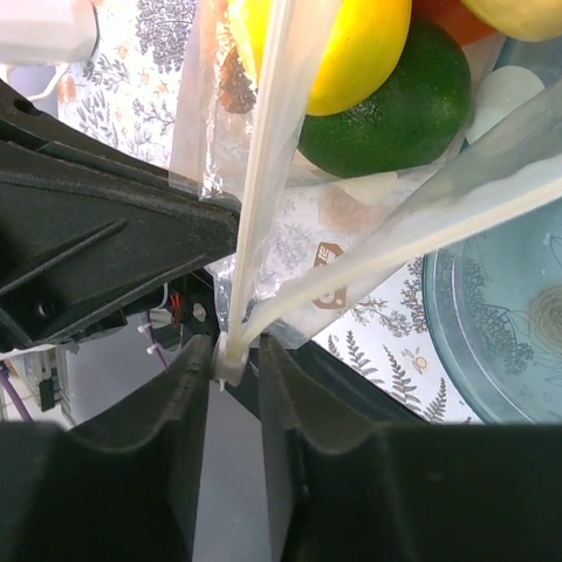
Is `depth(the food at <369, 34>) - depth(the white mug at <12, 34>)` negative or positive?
negative

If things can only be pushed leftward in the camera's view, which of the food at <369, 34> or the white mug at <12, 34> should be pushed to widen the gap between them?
the white mug

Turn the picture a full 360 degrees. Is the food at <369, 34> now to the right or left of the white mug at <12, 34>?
right

